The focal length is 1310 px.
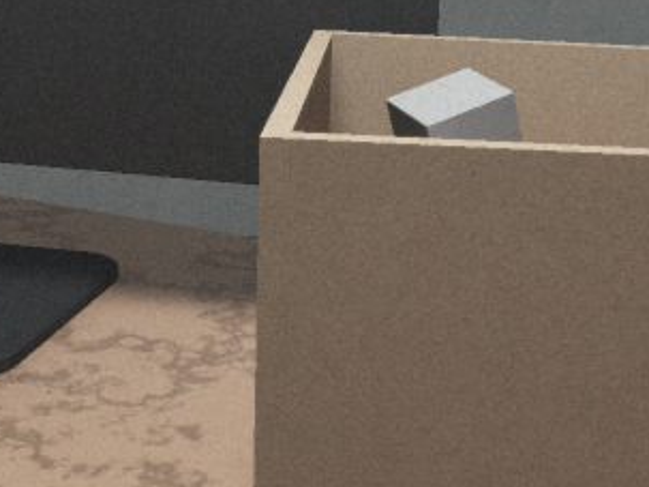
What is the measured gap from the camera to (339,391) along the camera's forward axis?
365 mm

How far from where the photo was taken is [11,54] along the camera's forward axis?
25.40 inches

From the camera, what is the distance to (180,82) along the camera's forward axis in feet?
2.068

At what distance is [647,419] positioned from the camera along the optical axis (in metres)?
0.362

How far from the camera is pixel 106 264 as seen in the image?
29.22 inches

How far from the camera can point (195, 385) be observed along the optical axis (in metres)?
0.612
